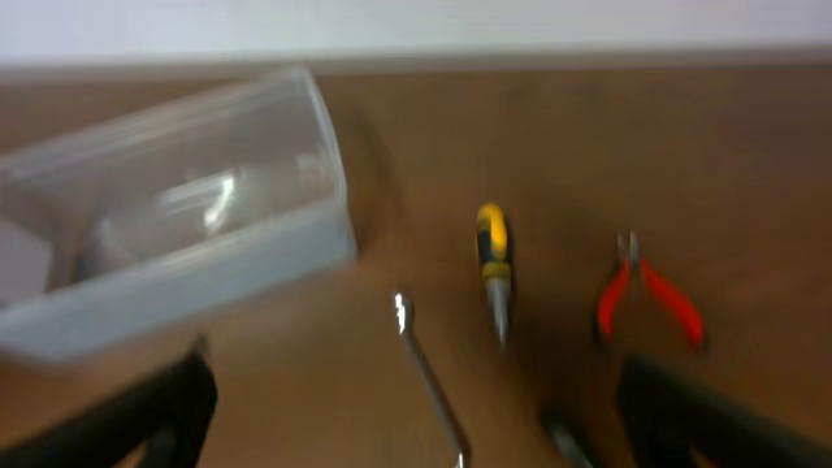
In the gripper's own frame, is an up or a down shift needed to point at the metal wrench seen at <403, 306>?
Down.
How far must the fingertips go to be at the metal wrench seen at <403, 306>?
Roughly 28 cm.
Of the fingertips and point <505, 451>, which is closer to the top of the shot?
The fingertips.
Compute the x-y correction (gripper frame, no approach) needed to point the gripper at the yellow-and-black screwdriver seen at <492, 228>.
7 cm right / 8 cm down.
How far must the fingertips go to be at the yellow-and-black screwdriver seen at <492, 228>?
Roughly 29 cm.
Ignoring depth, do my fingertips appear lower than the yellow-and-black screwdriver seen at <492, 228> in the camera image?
Yes.
